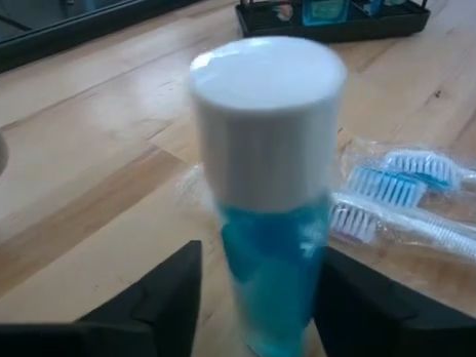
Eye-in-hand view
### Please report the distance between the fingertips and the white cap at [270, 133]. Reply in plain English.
Distance from the fingertips to the white cap at [270, 133]: 7.2 centimetres.

